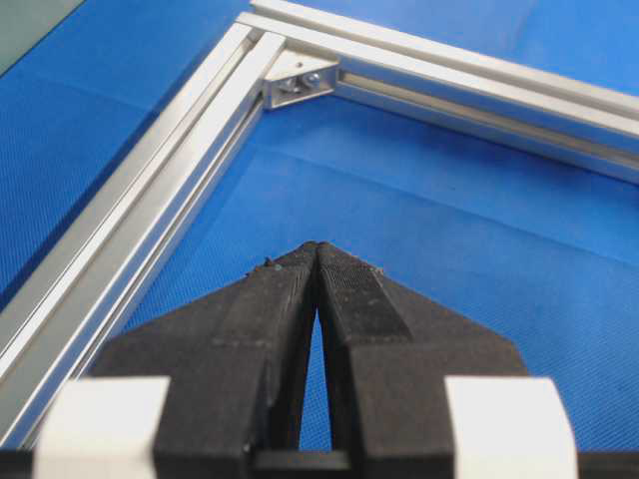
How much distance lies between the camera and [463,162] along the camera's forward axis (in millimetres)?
305

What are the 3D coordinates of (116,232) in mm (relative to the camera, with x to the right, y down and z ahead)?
(-74, -1, 246)

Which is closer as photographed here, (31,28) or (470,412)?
(470,412)

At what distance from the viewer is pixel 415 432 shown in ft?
0.21

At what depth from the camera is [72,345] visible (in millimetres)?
215

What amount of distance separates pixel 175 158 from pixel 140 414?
215 mm

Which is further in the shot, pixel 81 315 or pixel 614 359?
pixel 614 359

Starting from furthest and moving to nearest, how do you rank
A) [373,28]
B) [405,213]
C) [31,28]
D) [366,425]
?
[31,28] > [373,28] > [405,213] > [366,425]

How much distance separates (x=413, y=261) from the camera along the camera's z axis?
0.27 meters

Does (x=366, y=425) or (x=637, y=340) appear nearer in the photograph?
(x=366, y=425)

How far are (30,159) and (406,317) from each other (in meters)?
0.26

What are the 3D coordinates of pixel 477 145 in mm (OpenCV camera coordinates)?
(83, -44, 313)

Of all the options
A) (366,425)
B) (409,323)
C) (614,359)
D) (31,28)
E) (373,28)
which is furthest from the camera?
(31,28)

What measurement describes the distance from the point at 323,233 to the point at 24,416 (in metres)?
0.14

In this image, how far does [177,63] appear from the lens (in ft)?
1.12

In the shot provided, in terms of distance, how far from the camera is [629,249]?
278mm

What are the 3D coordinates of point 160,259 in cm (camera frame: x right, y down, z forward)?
(-6.0, 1.0, 25.6)

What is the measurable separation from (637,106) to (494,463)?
0.894ft

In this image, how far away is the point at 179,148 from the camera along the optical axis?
274 mm

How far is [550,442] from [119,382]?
0.04m

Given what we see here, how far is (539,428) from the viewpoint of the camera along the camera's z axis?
0.207ft

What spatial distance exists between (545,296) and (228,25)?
9.01 inches

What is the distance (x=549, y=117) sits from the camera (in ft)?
0.95
